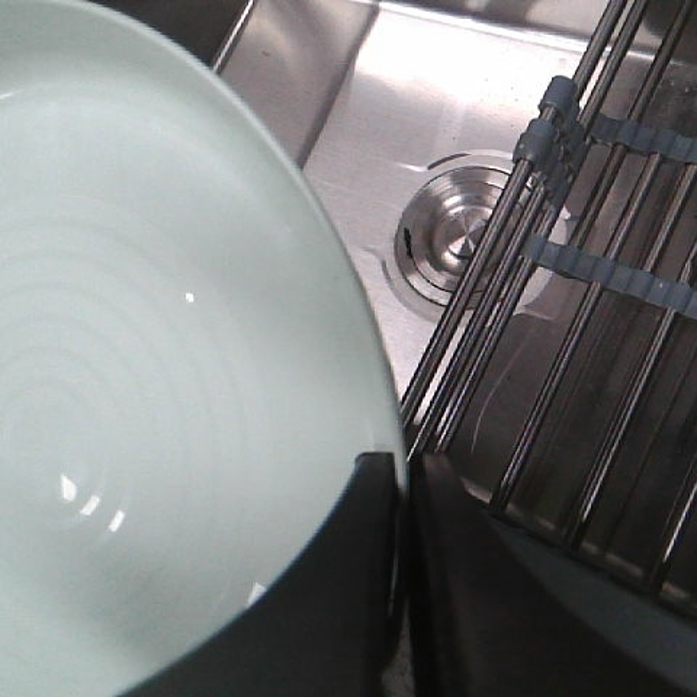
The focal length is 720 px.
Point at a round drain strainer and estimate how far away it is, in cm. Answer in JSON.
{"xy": [443, 221], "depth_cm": 50.4}
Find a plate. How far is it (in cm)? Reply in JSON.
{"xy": [166, 378], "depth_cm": 14.4}
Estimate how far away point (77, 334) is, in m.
0.151
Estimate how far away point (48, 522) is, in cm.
15.1
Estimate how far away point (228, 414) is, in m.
0.139
